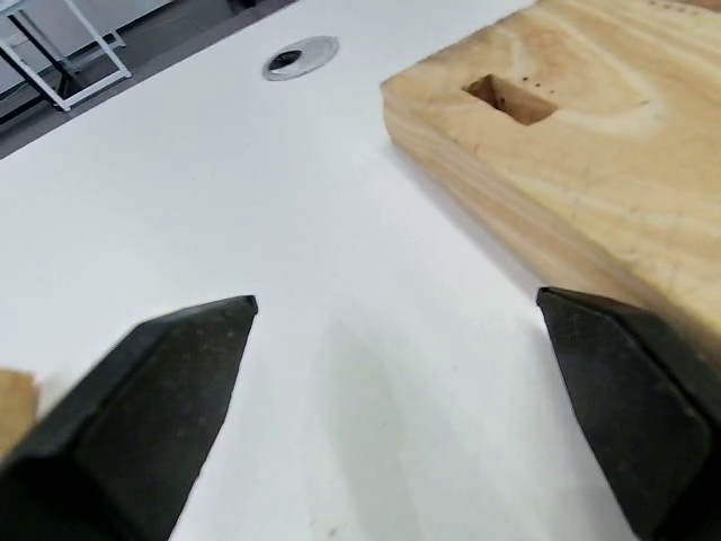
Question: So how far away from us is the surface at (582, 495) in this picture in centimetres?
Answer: Around 8.7 cm.

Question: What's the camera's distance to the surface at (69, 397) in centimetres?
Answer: 5.2 cm from the camera.

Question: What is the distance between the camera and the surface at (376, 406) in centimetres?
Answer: Somewhere near 11.1 cm.

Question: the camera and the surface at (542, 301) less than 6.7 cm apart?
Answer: nope

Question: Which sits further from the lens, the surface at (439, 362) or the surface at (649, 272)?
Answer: Farther: the surface at (439, 362)

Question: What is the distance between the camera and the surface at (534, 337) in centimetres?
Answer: It's about 11.0 cm away.

